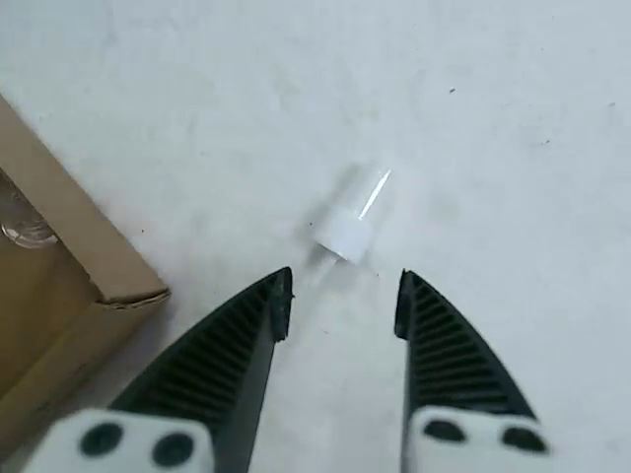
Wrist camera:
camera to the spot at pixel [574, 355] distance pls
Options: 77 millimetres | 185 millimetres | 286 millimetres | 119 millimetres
185 millimetres
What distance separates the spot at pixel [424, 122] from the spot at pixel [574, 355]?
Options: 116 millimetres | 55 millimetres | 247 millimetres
116 millimetres
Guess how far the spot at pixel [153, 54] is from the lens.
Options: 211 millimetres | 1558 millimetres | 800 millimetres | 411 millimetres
211 millimetres
